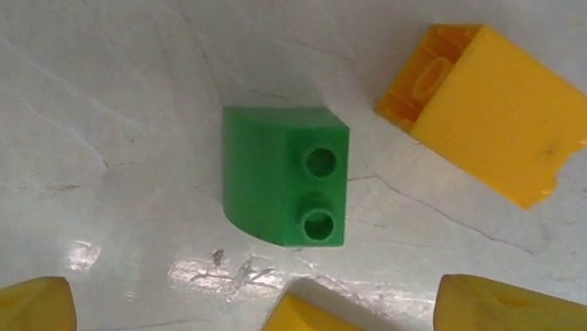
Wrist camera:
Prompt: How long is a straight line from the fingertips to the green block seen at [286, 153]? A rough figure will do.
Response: Approximately 4 centimeters.

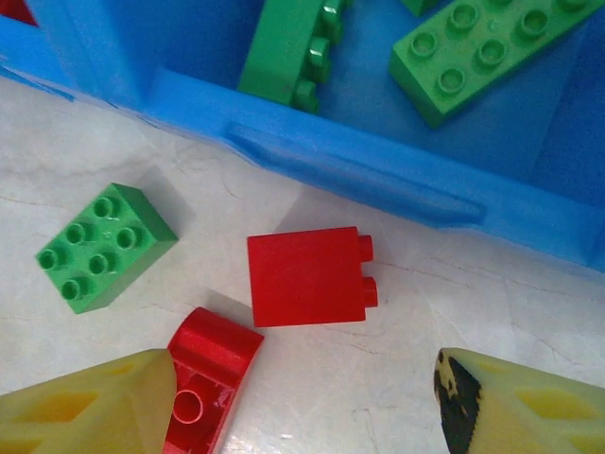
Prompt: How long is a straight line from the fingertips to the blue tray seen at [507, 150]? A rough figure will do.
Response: Approximately 12 centimeters.

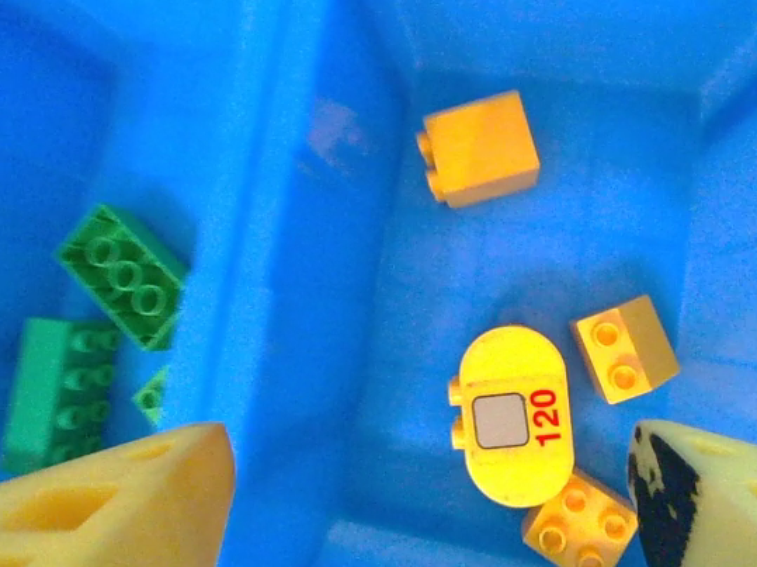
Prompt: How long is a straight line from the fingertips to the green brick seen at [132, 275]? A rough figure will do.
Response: Approximately 20 centimeters.

